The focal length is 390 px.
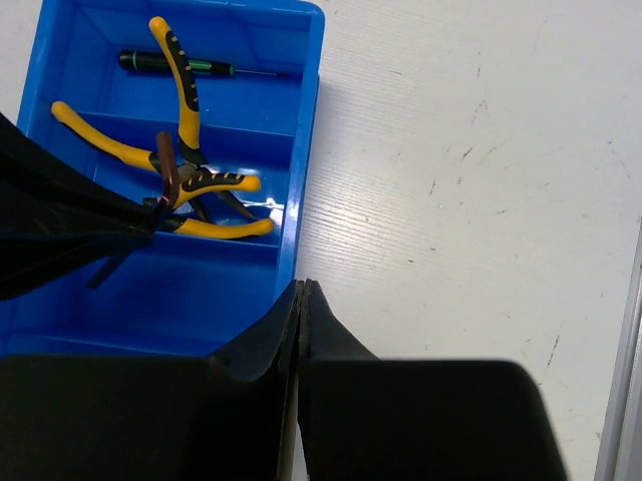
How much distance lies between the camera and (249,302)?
12.94 inches

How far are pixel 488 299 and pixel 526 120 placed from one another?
0.545 feet

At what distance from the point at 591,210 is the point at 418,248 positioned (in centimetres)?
15.9

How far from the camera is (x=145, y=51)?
0.340m

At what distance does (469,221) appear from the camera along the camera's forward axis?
13.49 inches

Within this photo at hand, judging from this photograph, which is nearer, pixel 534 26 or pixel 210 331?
pixel 210 331

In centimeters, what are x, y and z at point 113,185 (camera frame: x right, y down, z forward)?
(-18.0, -5.3, 33.9)

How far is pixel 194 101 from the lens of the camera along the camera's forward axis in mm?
268

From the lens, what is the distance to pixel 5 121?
0.150m

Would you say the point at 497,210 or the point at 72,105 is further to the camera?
the point at 497,210

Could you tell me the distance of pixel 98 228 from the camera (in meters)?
0.185

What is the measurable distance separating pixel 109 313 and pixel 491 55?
409 millimetres

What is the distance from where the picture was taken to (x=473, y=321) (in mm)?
333

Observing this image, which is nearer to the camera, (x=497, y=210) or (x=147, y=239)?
(x=147, y=239)

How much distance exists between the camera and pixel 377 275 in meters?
0.337

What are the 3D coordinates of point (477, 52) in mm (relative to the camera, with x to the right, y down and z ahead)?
(145, -180, 361)

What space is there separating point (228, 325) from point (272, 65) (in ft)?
0.742

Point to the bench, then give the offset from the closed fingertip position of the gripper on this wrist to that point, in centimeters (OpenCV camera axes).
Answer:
[450,150], offset (12.2, -10.2, 20.0)
